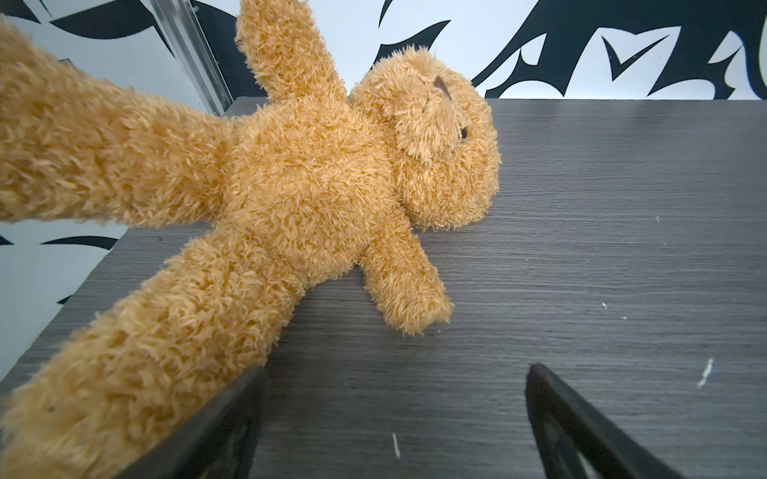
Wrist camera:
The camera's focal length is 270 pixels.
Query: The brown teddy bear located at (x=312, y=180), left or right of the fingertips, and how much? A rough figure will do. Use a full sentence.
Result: The lateral move that lines the hand up with the brown teddy bear located at (x=312, y=180) is 5 centimeters left.
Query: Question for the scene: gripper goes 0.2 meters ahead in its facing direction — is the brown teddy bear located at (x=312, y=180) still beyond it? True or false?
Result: false
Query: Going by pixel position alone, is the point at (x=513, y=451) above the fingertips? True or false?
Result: False.
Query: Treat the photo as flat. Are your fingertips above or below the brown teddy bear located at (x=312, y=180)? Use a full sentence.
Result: The fingertips appear below the brown teddy bear located at (x=312, y=180) in the photo.
